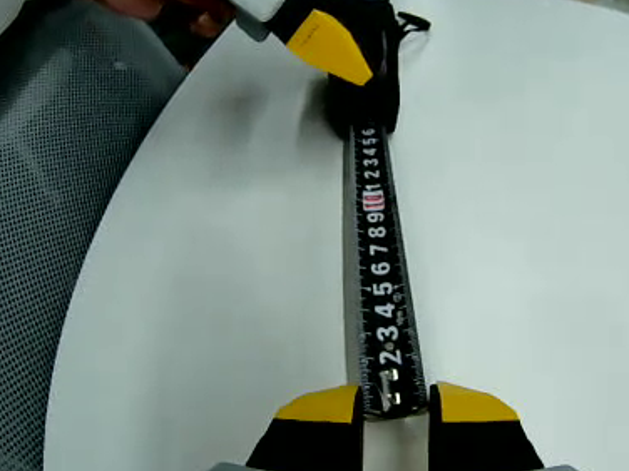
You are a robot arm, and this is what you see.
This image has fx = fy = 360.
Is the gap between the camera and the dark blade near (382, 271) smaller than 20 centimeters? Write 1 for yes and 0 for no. 1
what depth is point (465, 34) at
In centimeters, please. Maybe 31.8 centimeters.
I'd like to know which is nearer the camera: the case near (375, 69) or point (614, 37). The case near (375, 69) is closer to the camera.
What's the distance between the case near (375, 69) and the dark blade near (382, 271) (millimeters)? Close to 125 millimeters.
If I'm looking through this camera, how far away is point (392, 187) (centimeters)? I'd say 17.8 centimeters.
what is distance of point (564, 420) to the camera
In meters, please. That's 0.104 meters.
